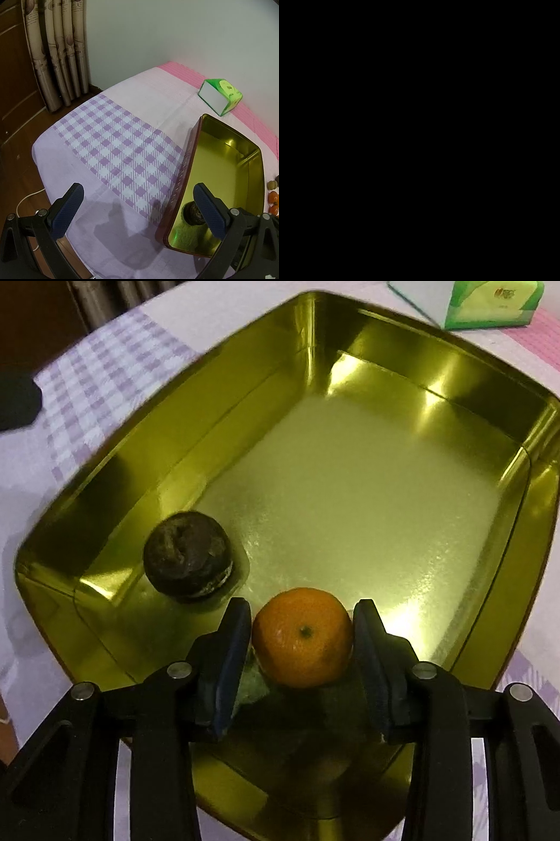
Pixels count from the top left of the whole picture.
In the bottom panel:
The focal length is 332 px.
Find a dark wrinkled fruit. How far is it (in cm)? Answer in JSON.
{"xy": [187, 558], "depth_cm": 12.7}
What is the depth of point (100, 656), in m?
0.123
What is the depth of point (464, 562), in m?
0.145
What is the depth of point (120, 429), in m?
0.130
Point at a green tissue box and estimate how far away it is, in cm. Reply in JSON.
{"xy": [466, 282], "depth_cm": 18.6}
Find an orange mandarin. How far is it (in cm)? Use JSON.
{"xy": [302, 638], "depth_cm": 10.8}
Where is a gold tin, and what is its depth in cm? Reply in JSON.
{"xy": [352, 479], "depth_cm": 16.7}
